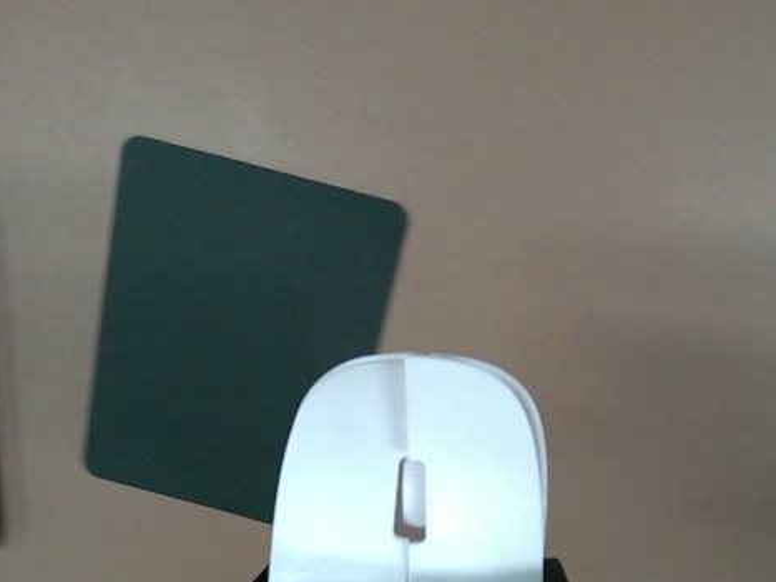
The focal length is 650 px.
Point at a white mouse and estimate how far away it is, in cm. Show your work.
Pixel: (411, 527)
Endpoints: (271, 556), (542, 556)
Size in pixels = 542 − 271 = 271 px
Physical size ≈ 5.6 cm
Distance = focal length × physical size ÷ size in pixels = 650 × 5.6 ÷ 271 = 13.4 cm
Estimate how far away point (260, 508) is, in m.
0.40
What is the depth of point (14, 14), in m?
0.34
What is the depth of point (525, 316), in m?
0.36
